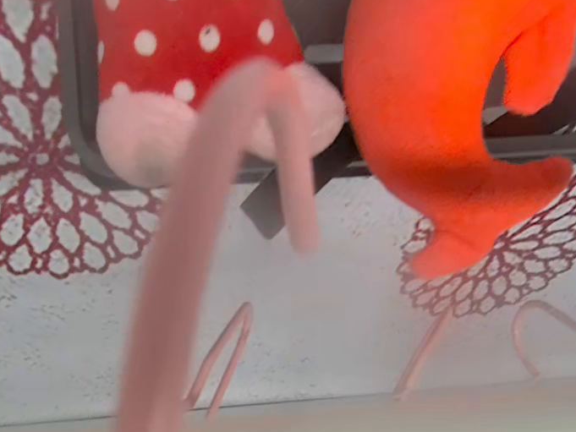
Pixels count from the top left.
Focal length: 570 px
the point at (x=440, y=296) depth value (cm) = 52.2
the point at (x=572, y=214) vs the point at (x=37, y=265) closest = point at (x=37, y=265)
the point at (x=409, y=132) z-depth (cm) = 21.2
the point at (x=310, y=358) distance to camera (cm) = 54.0
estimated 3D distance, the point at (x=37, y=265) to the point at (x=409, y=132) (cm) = 30.6
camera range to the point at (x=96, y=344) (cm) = 46.7
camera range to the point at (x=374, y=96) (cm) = 22.0
